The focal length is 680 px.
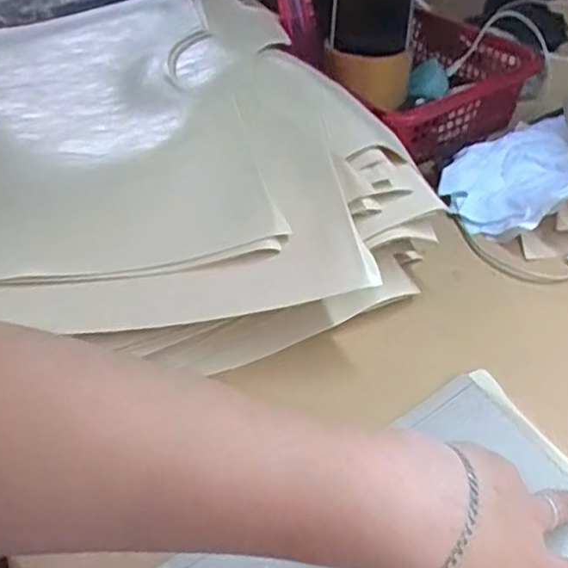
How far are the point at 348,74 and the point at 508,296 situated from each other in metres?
0.31

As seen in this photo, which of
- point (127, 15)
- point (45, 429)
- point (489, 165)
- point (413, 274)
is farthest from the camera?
point (127, 15)

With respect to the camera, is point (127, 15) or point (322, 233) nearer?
point (322, 233)

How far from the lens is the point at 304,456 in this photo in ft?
0.77

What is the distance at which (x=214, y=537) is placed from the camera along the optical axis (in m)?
0.24

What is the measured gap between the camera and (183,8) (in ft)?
2.42

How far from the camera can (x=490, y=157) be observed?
1.957 feet

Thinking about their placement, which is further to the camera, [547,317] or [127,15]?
[127,15]

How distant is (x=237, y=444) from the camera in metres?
0.23

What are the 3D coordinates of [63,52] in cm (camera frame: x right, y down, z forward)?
(-20.9, -21.9, 66.9)

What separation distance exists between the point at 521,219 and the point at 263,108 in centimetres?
22.1

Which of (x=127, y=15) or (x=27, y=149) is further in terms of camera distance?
(x=127, y=15)

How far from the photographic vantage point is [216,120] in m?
0.55

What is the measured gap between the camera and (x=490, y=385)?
44.0cm

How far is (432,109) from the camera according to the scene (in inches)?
23.62

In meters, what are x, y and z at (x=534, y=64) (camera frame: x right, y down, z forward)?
(0.238, -0.207, 0.648)

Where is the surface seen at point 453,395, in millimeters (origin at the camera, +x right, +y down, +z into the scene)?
(109, 71, 431)

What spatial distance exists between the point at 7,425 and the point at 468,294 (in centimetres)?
36.9

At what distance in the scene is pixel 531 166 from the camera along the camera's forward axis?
22.97 inches

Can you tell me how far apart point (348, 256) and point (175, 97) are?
23.2cm

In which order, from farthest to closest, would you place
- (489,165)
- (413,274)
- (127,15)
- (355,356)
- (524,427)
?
(127,15), (489,165), (413,274), (355,356), (524,427)

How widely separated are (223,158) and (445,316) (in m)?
0.21

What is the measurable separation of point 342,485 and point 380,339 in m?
0.26
